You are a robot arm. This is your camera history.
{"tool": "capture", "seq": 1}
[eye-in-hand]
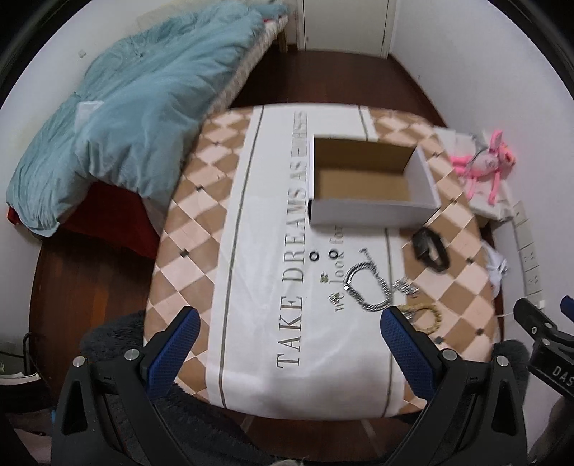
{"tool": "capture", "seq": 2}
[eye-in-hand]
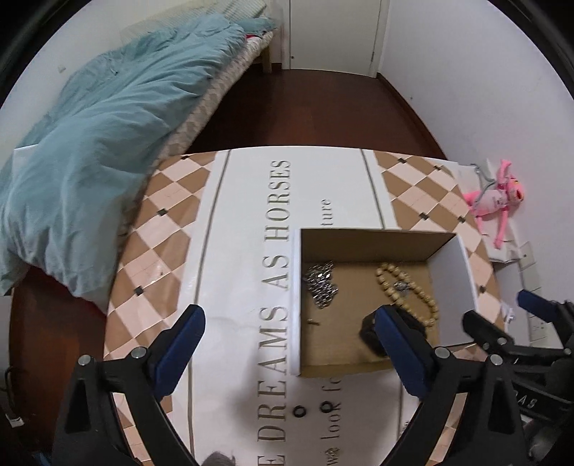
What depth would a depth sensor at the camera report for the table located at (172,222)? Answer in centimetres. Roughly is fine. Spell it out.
twenty-seven centimetres
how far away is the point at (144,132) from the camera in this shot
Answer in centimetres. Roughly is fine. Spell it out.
twenty-eight centimetres
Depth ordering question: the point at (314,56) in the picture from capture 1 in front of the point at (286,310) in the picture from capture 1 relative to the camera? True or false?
false
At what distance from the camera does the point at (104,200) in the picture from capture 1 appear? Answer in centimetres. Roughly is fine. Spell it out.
thirty-nine centimetres
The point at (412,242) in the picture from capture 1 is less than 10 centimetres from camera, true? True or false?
false
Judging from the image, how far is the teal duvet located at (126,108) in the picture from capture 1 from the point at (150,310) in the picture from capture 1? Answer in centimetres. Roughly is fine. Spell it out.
thirty-eight centimetres
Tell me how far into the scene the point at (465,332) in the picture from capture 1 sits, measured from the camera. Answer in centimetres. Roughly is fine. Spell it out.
twenty-three centimetres
